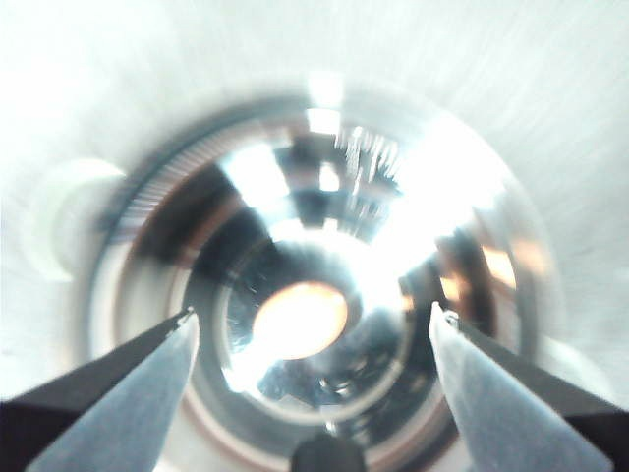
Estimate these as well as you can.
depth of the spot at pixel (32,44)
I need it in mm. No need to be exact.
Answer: 392
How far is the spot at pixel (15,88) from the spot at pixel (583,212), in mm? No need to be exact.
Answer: 483
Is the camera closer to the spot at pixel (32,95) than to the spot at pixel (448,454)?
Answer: no
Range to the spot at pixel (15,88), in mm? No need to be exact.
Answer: 387
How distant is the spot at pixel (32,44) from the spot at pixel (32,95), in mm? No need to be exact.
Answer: 49
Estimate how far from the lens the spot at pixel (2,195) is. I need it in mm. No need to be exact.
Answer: 371
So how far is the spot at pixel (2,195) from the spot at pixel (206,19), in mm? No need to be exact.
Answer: 228
